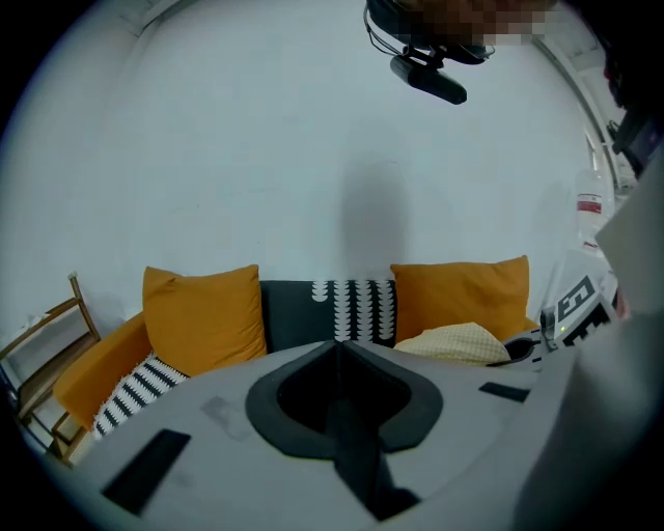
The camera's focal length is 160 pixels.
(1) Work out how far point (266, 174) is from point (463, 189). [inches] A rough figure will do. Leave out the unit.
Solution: 24
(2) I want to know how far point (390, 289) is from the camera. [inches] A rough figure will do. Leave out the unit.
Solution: 17
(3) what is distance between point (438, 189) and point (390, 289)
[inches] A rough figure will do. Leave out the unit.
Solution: 14
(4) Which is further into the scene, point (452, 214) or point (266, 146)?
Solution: point (452, 214)
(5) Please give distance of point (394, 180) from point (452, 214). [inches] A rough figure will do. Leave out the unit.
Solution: 9
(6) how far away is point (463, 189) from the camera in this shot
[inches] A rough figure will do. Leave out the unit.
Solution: 16
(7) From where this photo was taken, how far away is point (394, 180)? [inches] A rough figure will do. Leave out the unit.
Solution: 16
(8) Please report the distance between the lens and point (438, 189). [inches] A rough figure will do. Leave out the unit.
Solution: 16
